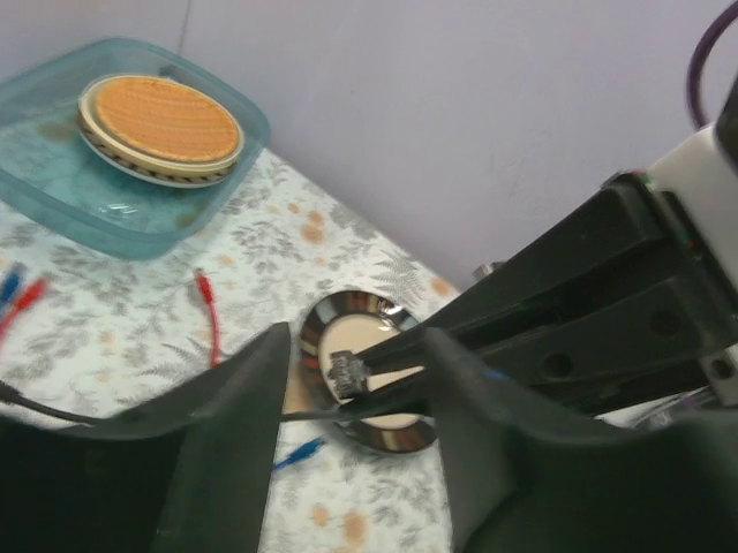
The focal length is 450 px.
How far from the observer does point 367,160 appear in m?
0.76

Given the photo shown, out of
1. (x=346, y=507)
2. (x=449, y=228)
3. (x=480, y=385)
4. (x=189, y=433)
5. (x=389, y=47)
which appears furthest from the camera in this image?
(x=449, y=228)

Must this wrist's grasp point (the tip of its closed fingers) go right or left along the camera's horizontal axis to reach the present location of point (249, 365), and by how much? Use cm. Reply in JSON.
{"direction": "left", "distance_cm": 2.4}

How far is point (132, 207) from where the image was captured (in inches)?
21.75

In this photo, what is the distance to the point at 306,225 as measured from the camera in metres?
0.70

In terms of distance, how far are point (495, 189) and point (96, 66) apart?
1.942 feet

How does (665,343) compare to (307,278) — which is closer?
(665,343)

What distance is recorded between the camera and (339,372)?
171 millimetres

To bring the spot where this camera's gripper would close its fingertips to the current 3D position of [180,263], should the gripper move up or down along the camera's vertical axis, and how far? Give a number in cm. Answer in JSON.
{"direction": "up", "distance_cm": 3.9}

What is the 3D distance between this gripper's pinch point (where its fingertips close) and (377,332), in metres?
0.47

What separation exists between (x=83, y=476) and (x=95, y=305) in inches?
18.87

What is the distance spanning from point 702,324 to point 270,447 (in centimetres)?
12.1

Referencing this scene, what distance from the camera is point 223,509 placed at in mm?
76

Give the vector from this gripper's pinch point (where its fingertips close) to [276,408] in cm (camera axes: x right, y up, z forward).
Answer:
(-2.1, -1.6, -2.8)

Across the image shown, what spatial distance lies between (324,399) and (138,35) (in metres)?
0.61

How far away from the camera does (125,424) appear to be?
67mm

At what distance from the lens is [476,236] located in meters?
0.77

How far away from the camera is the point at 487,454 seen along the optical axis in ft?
0.24

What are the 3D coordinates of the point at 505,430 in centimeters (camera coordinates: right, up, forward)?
(2.1, -2.2, 6.6)

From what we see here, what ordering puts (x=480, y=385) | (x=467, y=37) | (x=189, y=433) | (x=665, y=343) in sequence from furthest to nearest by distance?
(x=467, y=37), (x=665, y=343), (x=480, y=385), (x=189, y=433)

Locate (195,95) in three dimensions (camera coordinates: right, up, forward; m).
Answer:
(-0.244, 0.275, 0.665)

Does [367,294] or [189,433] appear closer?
[189,433]

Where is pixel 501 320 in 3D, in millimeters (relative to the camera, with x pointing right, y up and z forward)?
(49, -14, 158)

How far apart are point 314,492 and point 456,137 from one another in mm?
531

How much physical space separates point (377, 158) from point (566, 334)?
2.135 ft

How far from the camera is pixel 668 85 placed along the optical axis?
0.56 metres

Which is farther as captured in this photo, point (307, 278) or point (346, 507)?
point (307, 278)
